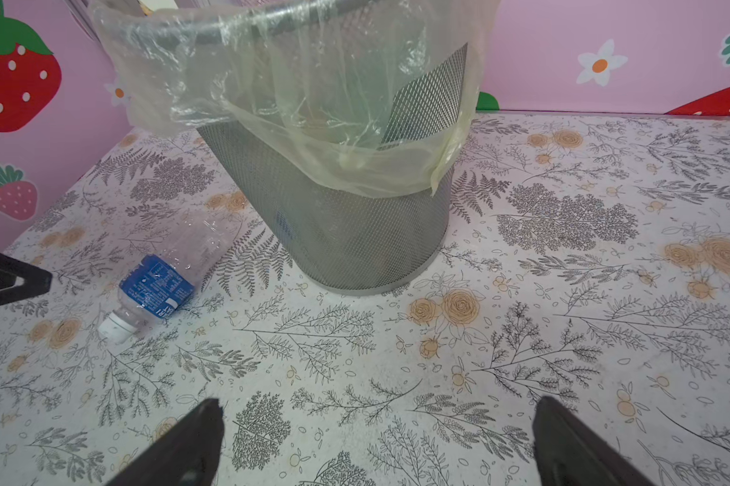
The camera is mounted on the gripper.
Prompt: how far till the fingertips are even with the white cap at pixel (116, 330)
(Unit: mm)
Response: 239 mm

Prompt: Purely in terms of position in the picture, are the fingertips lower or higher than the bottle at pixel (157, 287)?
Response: lower

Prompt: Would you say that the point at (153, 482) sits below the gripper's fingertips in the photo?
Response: yes

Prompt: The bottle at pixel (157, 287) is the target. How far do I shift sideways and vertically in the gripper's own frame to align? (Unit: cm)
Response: left by 24.8 cm / down by 12.5 cm

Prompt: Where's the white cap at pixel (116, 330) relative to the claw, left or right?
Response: left

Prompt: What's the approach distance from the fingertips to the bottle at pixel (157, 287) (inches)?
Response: 9.5 in

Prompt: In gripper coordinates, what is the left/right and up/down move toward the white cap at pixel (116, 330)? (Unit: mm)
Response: left by 315 mm / down by 184 mm

